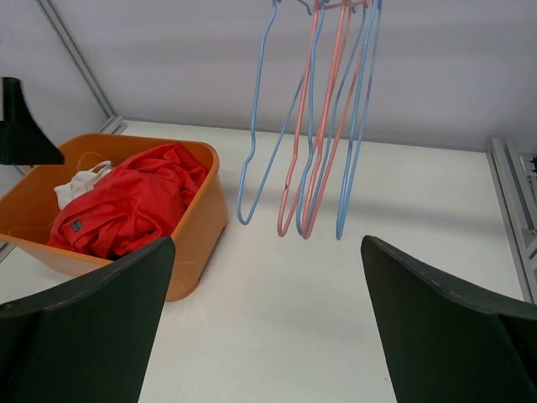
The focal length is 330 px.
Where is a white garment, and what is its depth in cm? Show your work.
Location: (82, 182)
Endpoints: (58, 198), (111, 163)
Apparent size = sqrt((111 - 58)^2 + (198 - 163)^2) = 64 px
Actual size ≈ 11.6 cm
Depth = focal length * actual size / apparent size = 330 * 11.6 / 64 = 59.8 cm
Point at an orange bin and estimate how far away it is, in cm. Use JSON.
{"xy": [28, 209], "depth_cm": 63.3}
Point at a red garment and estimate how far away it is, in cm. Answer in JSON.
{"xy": [137, 205], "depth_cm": 52.5}
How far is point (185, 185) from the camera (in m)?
0.58
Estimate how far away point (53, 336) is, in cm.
6.8
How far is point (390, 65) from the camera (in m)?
0.67
